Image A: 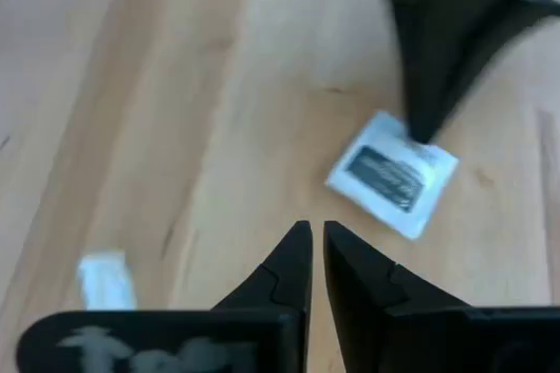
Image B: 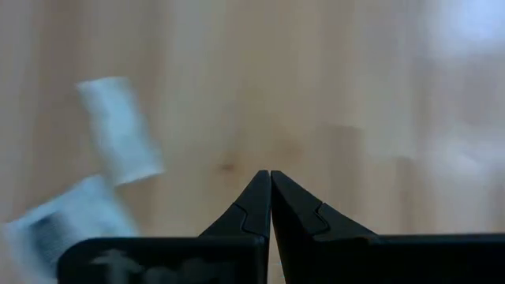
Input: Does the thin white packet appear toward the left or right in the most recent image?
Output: Left.
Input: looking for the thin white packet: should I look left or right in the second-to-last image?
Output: Right.
